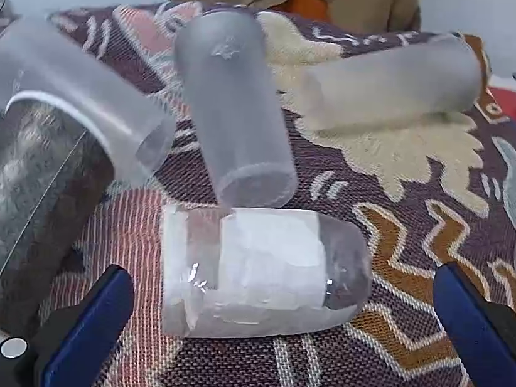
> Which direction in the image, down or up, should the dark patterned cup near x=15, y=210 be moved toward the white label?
Down.
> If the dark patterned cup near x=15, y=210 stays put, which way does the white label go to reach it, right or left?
Left.
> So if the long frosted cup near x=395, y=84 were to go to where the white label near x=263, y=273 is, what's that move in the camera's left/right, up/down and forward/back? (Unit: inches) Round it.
5 inches left / 5 inches down / 7 inches back.
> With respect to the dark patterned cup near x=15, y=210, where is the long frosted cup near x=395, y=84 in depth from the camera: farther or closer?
Farther.
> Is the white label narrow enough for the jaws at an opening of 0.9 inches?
No.
